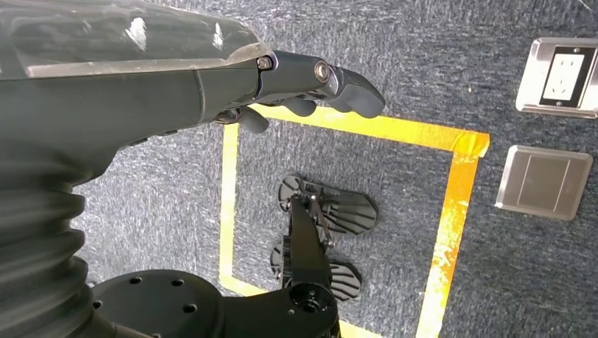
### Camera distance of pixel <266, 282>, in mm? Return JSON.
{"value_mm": 937}

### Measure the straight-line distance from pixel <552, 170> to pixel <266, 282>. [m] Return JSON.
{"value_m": 0.765}

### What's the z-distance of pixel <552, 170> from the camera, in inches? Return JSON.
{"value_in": 20.8}

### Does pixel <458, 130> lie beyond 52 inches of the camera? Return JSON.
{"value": false}

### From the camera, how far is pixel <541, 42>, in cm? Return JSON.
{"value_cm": 49.7}

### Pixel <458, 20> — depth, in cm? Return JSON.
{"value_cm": 54.4}

